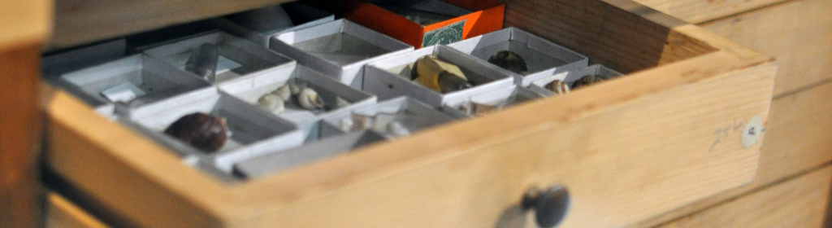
Q: From where the camera stands, is point [613, 67] or the brown shell at [200, 131] closer?
A: The brown shell at [200, 131]
Q: If you measured straight from the small square tray at [239, 124] to the brown shell at [200, 131] with a ruler, what would you get? No need to be exact.
A: 0.05 m
Q: Say the depth of the small square tray at [239, 124]. No need to be exact.
A: 0.78 m
